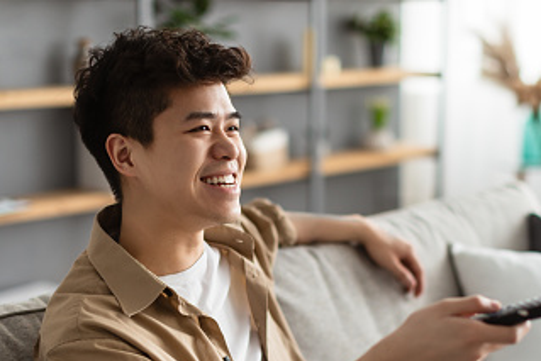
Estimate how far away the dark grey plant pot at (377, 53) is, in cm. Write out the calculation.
Edges: (377, 39), (377, 67)
Real size ≈ 13.5 cm
Size in pixels = 67 − 39 = 28 px
Focal length ≈ 1070 px
Distance = focal length × real size ÷ size in pixels = 1070 × 13.5 ÷ 28 = 515.9 cm
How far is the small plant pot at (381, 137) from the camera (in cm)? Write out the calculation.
Edges: (363, 140), (395, 140)
Real size ≈ 15.2 cm
Size in pixels = 395 − 363 = 32 px
Distance = focal length × real size ÷ size in pixels = 1070 × 15.2 ÷ 32 = 508.2 cm
